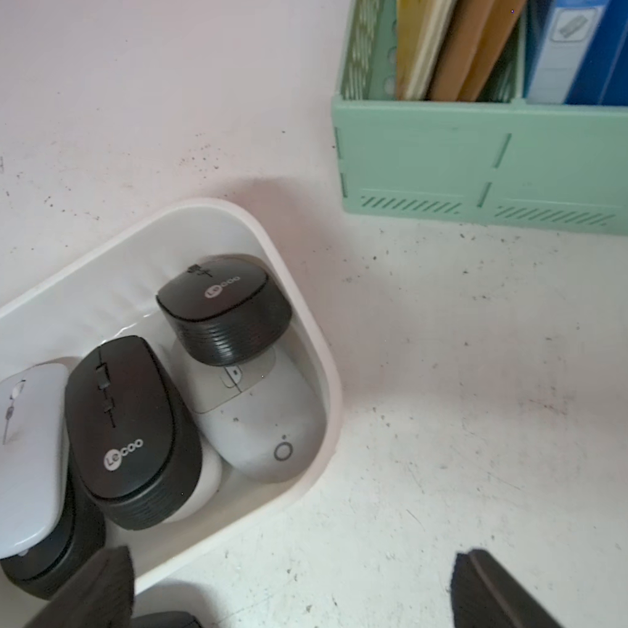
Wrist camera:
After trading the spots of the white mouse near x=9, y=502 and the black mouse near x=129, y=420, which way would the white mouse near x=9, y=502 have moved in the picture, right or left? right
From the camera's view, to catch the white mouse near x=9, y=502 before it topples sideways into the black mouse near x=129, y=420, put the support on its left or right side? right
